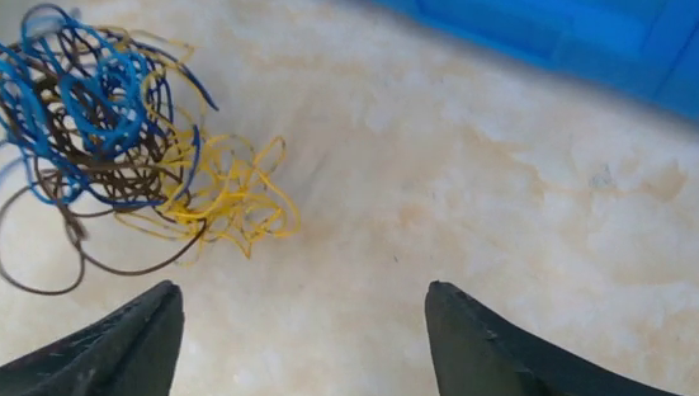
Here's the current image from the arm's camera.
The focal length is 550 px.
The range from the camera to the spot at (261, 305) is 27.4 cm.
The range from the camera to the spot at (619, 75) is 22.5 cm.
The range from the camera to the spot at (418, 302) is 25.6 cm.
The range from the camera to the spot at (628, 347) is 23.1 cm.
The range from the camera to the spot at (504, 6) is 23.0 cm.
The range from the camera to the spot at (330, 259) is 27.2 cm.
